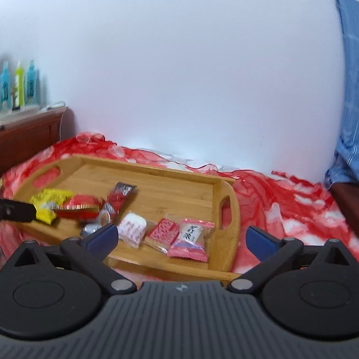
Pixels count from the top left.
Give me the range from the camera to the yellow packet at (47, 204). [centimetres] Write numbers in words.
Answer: twenty-seven centimetres
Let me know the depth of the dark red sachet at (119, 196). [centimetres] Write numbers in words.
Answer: thirty-two centimetres
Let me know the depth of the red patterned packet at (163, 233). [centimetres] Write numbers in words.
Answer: twenty-seven centimetres
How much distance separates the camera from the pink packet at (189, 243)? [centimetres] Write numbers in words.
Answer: twenty-four centimetres
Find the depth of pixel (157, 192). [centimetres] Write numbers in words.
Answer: thirty-eight centimetres
